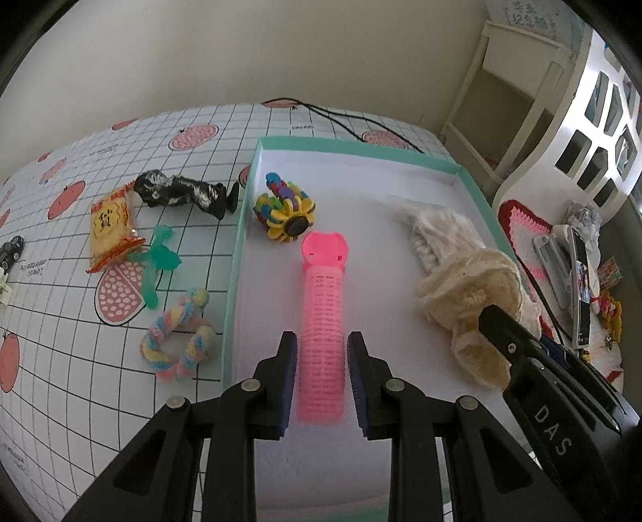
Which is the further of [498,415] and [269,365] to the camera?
[498,415]

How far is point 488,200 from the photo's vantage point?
330 millimetres

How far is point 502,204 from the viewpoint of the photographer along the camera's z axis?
0.815ft

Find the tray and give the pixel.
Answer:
(401, 193)

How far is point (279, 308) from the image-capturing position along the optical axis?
0.513 ft

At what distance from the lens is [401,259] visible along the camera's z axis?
7.36 inches

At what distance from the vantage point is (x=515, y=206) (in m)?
0.247

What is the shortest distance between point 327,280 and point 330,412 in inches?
2.73

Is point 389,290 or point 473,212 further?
point 473,212

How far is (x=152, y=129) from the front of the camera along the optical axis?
0.264 metres

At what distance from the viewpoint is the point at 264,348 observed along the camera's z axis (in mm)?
142

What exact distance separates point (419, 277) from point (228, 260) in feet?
0.474

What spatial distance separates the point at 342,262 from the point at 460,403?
3.90 inches

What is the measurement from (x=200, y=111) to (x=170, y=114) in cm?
5.9

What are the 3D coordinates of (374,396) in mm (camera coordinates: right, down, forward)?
(18, 40, 75)

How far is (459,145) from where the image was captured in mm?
384

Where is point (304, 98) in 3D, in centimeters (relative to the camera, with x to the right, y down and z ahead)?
(-3.0, -34.5, 39.0)

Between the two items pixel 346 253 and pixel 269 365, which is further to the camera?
pixel 346 253
